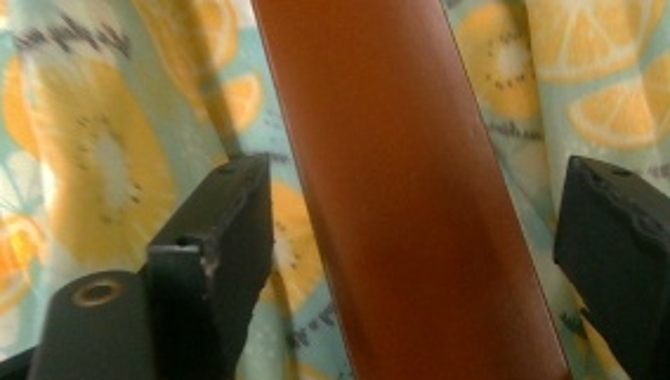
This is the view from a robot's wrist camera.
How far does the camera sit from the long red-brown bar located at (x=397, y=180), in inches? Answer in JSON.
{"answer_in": 4.4}
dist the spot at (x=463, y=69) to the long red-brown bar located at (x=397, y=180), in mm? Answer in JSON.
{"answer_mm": 32}
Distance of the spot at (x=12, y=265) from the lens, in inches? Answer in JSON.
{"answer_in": 6.3}
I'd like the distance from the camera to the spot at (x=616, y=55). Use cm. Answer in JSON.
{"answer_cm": 13.0}
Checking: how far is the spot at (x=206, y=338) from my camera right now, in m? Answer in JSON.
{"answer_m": 0.072}
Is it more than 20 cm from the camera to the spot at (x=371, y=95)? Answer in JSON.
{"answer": false}
